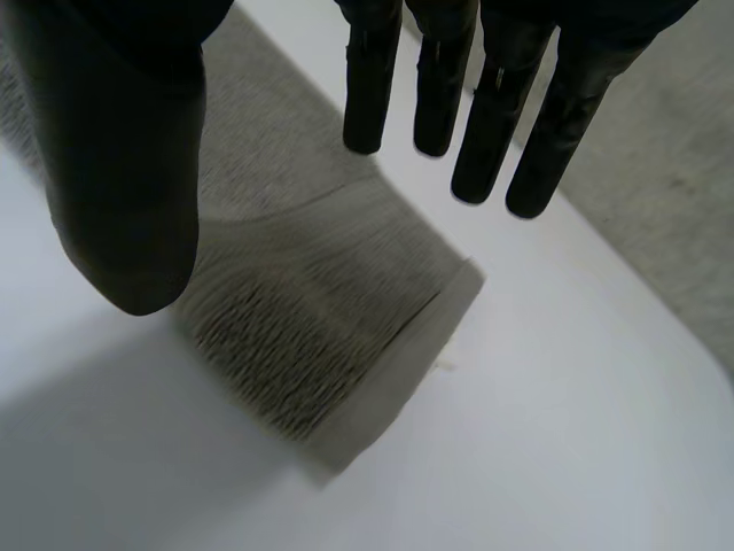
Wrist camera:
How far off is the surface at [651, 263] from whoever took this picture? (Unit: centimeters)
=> 59.0 cm
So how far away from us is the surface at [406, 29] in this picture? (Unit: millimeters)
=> 651 mm
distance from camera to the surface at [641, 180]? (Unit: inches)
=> 22.2 in
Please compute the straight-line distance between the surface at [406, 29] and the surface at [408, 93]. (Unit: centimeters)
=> 20.2 cm
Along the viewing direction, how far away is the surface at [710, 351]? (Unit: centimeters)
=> 58.6 cm
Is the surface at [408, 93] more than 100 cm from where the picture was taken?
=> no
